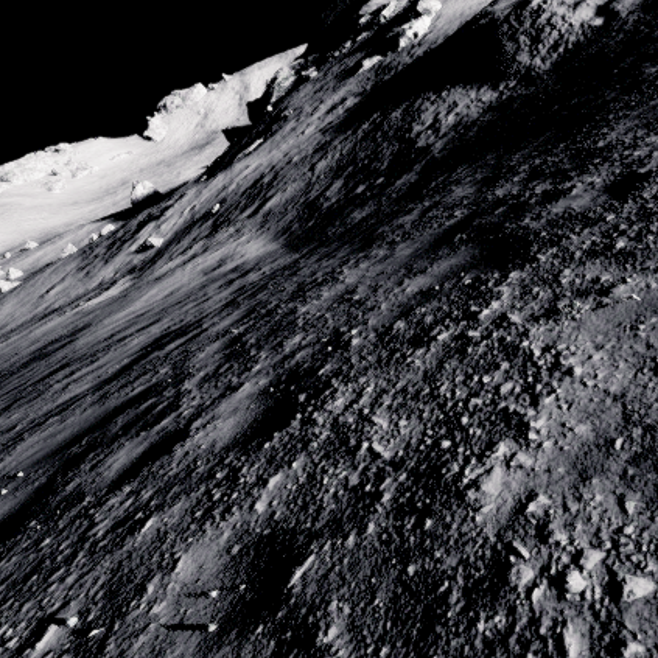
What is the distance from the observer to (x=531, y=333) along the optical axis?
2.37 m

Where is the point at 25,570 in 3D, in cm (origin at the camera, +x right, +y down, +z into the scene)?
(-159, 129, 278)

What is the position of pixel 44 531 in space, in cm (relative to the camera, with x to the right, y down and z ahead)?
(-170, 124, 318)

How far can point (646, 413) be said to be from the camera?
1.51 m

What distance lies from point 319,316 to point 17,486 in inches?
115

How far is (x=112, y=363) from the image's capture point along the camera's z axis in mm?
8991

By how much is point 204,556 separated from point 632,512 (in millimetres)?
1612

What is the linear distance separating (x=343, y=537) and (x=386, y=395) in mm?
943

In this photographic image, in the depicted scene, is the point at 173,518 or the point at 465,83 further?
the point at 465,83

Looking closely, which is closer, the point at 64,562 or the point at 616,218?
the point at 64,562

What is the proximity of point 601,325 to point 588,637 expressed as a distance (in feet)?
4.88

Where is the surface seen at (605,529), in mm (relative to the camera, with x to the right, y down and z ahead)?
(739, 535, 1202)

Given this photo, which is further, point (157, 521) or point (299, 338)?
point (299, 338)

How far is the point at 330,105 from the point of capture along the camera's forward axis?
130 ft

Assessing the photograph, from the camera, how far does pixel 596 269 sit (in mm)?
2665

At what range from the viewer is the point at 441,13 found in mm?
43957

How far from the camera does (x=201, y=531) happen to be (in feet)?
7.29

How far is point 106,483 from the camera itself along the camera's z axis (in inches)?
136

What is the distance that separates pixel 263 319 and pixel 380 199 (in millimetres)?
8135

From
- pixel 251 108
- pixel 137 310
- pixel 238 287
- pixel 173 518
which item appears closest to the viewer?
pixel 173 518

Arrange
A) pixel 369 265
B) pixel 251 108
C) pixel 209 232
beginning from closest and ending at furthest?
pixel 369 265
pixel 209 232
pixel 251 108

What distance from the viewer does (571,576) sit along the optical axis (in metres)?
1.14

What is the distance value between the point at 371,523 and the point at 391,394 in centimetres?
91
